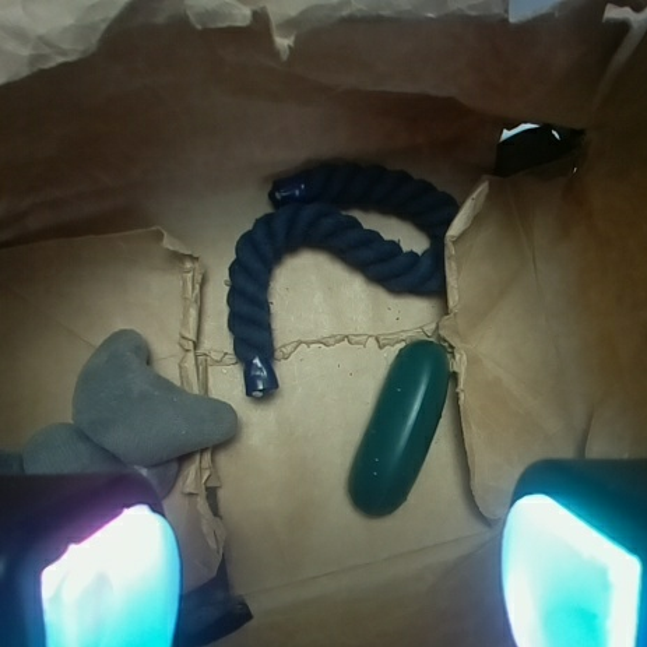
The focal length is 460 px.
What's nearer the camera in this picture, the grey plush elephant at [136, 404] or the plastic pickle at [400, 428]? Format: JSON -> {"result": "grey plush elephant"}
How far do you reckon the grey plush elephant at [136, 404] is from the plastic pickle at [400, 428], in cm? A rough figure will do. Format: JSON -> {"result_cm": 9}
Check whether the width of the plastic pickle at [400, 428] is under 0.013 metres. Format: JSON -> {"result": false}
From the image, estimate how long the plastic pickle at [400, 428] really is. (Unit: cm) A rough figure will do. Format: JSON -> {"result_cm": 7}
